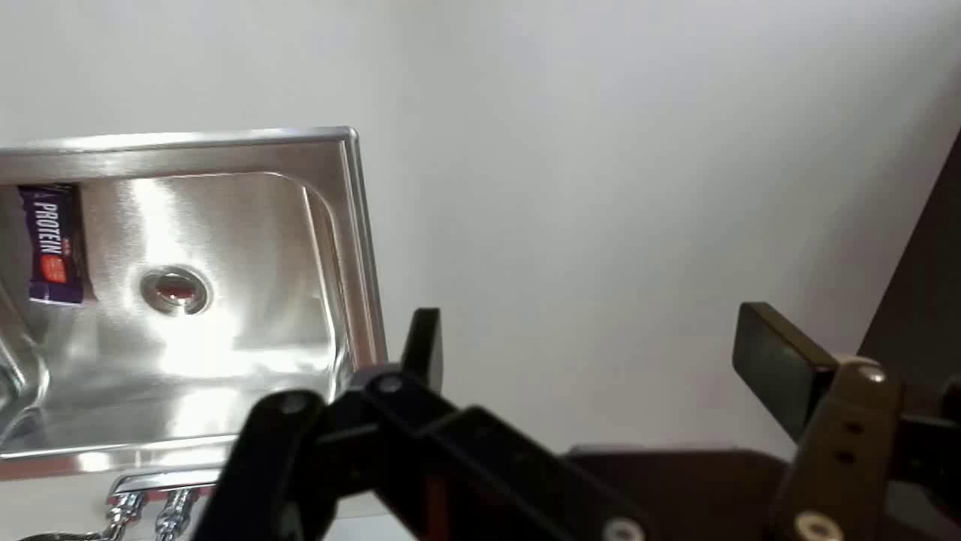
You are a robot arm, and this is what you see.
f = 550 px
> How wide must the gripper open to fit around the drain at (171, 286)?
Around 0.069 metres
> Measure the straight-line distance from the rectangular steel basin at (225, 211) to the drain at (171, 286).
Around 0.121 metres
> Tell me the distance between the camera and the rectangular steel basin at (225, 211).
Around 0.571 metres
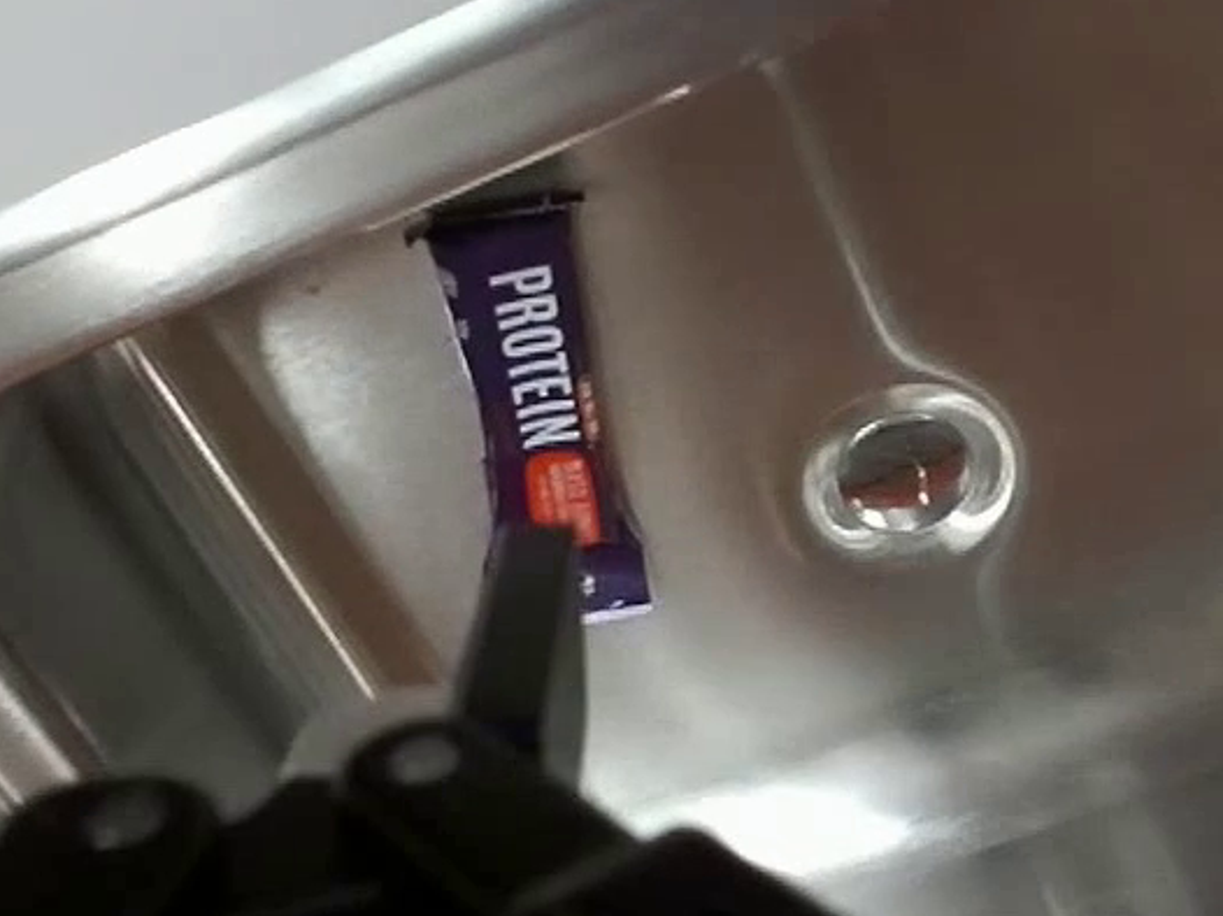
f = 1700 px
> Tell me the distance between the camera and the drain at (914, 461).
Around 0.534 metres
